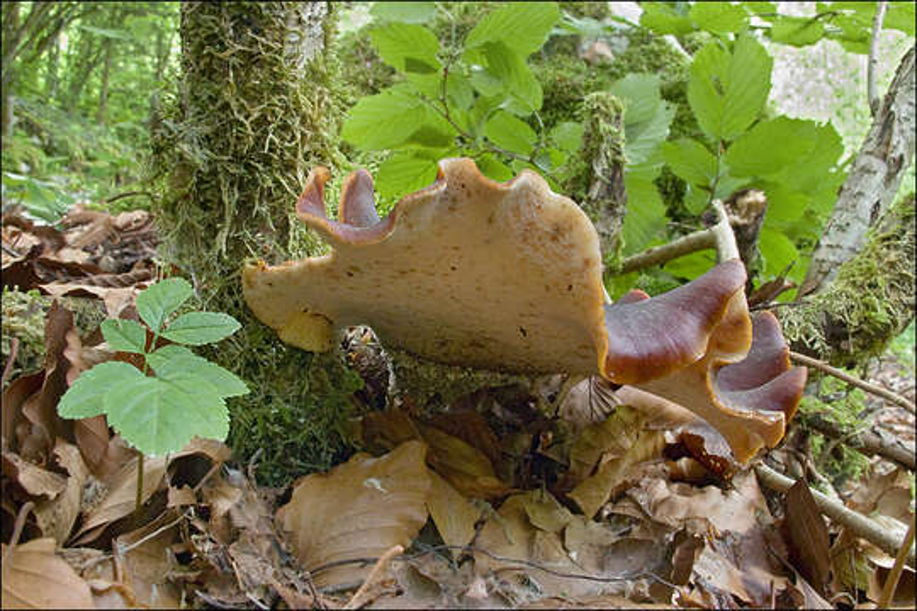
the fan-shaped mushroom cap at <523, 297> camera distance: 29.7 centimeters
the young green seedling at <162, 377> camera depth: 29.0 centimeters
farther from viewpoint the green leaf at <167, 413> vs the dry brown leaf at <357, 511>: the dry brown leaf
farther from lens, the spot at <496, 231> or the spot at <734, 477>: the spot at <734, 477>
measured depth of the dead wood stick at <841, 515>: 39.1 centimeters
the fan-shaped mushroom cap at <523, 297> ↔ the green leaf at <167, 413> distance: 12.1 centimeters
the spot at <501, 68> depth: 54.4 centimeters
